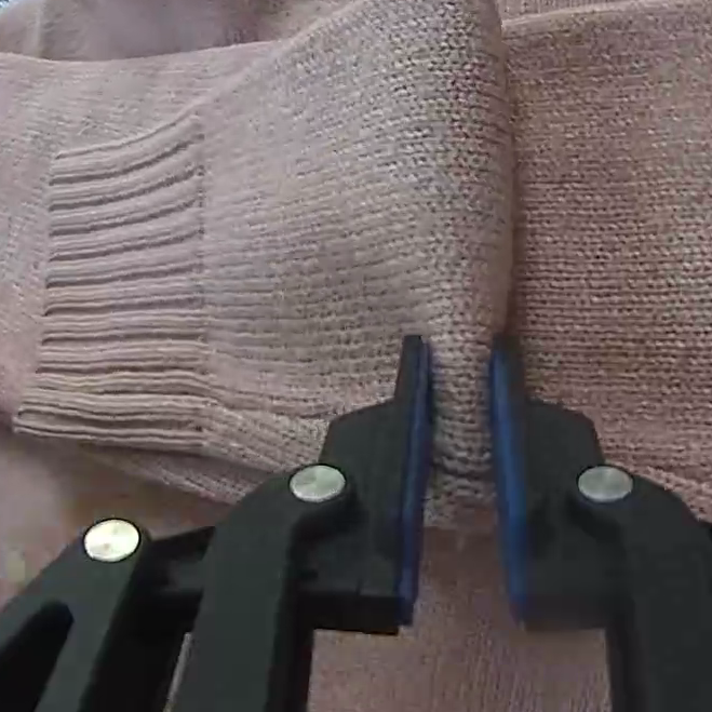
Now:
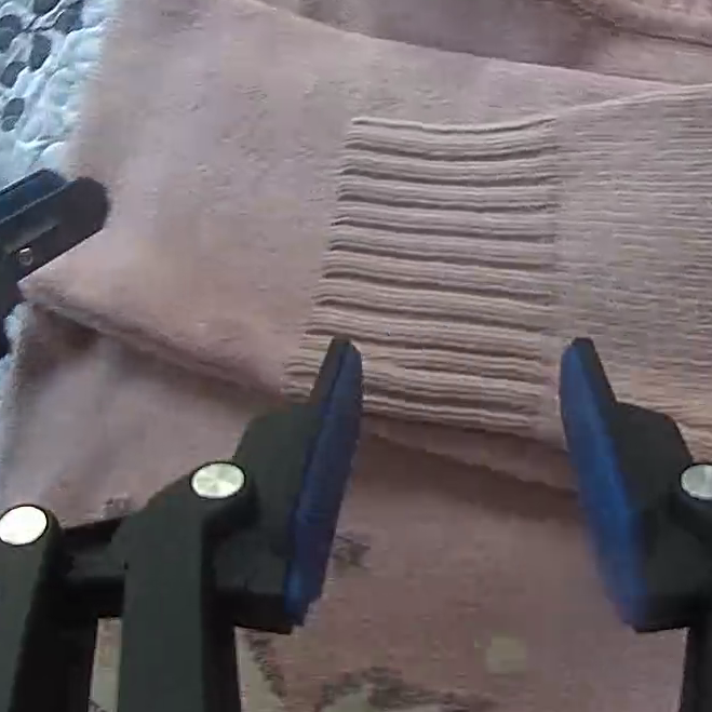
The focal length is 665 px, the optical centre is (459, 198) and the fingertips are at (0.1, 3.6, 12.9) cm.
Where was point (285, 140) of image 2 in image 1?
[22, 186]
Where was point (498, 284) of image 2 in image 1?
[160, 294]
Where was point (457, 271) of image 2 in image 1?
[132, 288]
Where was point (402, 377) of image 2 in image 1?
[93, 404]
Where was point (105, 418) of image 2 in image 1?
out of view
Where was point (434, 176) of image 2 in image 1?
[113, 194]
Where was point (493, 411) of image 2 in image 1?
[166, 429]
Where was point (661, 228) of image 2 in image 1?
[285, 196]
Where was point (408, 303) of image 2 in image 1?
[102, 328]
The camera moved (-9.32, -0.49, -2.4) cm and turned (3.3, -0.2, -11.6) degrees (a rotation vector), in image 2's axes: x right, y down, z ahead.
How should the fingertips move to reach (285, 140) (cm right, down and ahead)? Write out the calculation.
Same point in image 1: (22, 186)
Lens distortion: too large to triangulate
Depth ≈ 22.9 cm
Right of the camera = (x − centre x) × depth ÷ focal length = (285 − 459) × 22.9 ÷ 665 = -6.0 cm
Down from the camera = (y − centre y) × depth ÷ focal length = (140 − 198) × 22.9 ÷ 665 = -2.0 cm
From the fingertips = (right, down, depth) − fingertips = (-6.0, -2.0, 22.9) − (0.1, 3.6, 12.9) = (-6.1, -5.6, 10.0) cm
Is that point where the fingertips would close? no
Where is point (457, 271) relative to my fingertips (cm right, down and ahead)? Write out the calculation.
Same point in image 1: (132, 288)
Lens distortion: too large to triangulate
Depth ≈ 18.6 cm
Right of the camera = (x − centre x) × depth ÷ focal length = (457 − 459) × 18.6 ÷ 665 = -0.1 cm
Down from the camera = (y − centre y) × depth ÷ focal length = (271 − 198) × 18.6 ÷ 665 = 2.0 cm
From the fingertips = (right, down, depth) − fingertips = (-0.1, 2.0, 18.6) − (0.1, 3.6, 12.9) = (-0.2, -1.6, 5.7) cm
Is that point where the fingertips would close? no
